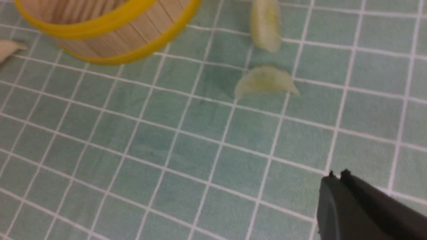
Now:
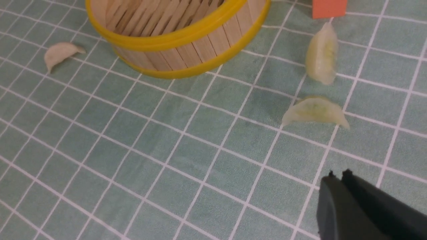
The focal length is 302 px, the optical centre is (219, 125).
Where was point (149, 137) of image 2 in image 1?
[105, 128]
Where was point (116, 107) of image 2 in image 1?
[68, 101]
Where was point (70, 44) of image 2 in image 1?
[9, 41]
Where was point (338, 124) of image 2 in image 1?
[288, 91]
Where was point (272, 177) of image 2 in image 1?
[231, 153]
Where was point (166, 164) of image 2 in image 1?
[126, 154]
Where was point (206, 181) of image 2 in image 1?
[168, 166]
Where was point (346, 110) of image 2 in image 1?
[295, 76]
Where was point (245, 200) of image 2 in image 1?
[207, 180]
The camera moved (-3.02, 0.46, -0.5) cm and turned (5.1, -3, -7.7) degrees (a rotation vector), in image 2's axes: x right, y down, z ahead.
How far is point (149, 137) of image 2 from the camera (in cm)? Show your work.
Same point in image 1: (105, 128)
Lens distortion: small
Without the rotation = (105, 128) rotated by (-5.1, 3, 7.7) degrees = (121, 141)
Parallax in x = 121 - 149 = -28 px
Pixels from centre = 121 - 219 = -98 px
Depth = (focal length * move right - pixels from centre * move ahead) / parallax = (302 * (-3.02) - (-98) * (-0.5)) / (-28) = (-912.04 - 49) / (-28) = -961.04 / (-28) = 34.3 cm
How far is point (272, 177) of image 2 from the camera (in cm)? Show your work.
Same point in image 1: (231, 153)
Lens distortion: small
Without the rotation = (231, 153) rotated by (-5.1, 3, 7.7) degrees = (241, 183)
Parallax in x = 241 - 272 = -31 px
Pixels from centre = 241 - 219 = 22 px
Depth = (focal length * move right - pixels from centre * move ahead) / parallax = (302 * (-3.02) - 22 * (-0.5)) / (-31) = (-912.04 - (-11)) / (-31) = -901.04 / (-31) = 29.1 cm
